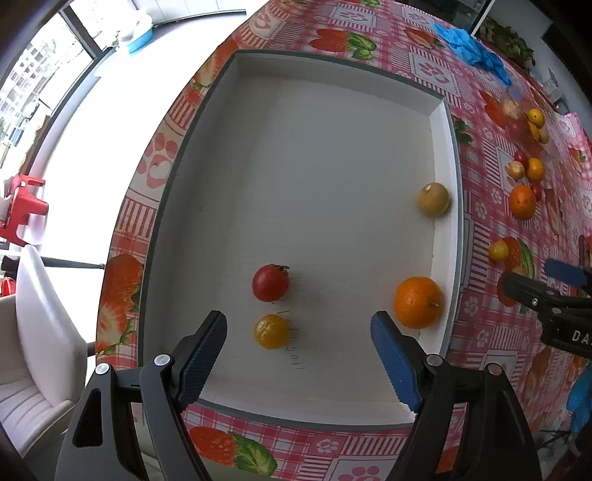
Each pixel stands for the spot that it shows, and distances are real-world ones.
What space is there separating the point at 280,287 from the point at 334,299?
1.71 inches

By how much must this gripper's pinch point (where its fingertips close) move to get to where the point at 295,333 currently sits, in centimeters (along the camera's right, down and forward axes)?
(-0.2, 2.4, 2.8)

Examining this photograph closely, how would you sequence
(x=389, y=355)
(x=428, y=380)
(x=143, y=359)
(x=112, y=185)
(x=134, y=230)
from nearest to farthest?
1. (x=428, y=380)
2. (x=389, y=355)
3. (x=143, y=359)
4. (x=134, y=230)
5. (x=112, y=185)

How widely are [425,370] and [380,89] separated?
0.236 m

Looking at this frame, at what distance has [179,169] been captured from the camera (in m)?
0.144

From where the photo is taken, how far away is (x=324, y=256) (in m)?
0.165

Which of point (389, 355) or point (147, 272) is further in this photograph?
point (147, 272)

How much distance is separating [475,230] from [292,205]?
7.01 inches

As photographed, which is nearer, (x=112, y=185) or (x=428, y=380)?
(x=428, y=380)

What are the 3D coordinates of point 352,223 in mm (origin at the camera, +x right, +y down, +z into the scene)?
(41, -22, 169)

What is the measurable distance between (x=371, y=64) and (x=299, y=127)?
15.0cm

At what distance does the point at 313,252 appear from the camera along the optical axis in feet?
0.543

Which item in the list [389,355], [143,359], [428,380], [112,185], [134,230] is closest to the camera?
[428,380]

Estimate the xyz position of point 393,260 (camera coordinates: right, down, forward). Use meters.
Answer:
(0.073, 0.006, 0.166)

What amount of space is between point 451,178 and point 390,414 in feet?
0.654

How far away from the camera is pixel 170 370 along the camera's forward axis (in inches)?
2.55

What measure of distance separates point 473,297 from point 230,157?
25.3 cm

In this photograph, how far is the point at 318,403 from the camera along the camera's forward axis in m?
0.150

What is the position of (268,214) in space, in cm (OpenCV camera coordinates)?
(-2.2, -2.8, 16.8)

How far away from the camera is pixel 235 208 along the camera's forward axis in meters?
0.168

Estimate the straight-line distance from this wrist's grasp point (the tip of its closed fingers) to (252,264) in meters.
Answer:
0.054

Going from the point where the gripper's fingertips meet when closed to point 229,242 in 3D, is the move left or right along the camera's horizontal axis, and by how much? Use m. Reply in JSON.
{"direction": "left", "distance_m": 0.051}

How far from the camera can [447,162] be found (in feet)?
0.522

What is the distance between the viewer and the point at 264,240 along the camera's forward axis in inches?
6.52

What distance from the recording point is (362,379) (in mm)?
155

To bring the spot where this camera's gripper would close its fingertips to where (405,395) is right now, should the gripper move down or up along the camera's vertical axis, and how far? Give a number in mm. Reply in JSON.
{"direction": "down", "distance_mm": 17}

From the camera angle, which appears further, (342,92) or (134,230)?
(342,92)
